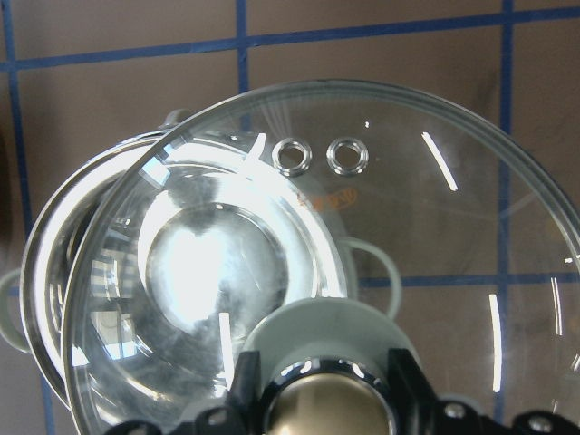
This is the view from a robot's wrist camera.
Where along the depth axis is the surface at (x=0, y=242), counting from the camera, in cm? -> Approx. 44.5 centimeters.
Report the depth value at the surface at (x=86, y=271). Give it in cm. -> Approx. 19.5 centimeters.
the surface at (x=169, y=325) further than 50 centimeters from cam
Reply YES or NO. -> NO.
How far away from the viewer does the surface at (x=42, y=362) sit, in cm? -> Approx. 32.8 centimeters.
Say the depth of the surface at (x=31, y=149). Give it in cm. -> Approx. 43.0 centimeters.
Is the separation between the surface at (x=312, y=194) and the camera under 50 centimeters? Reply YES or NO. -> YES.
